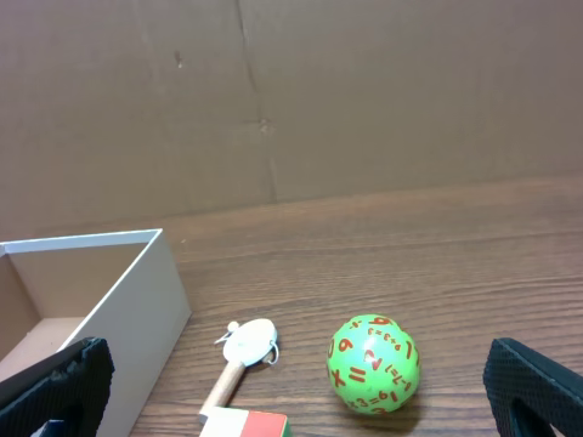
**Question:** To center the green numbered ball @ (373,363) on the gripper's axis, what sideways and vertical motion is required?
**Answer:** Move 5.1 centimeters to the right and 11.9 centimeters down.

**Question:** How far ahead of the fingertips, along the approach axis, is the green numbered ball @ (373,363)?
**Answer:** Approx. 11.9 centimeters.

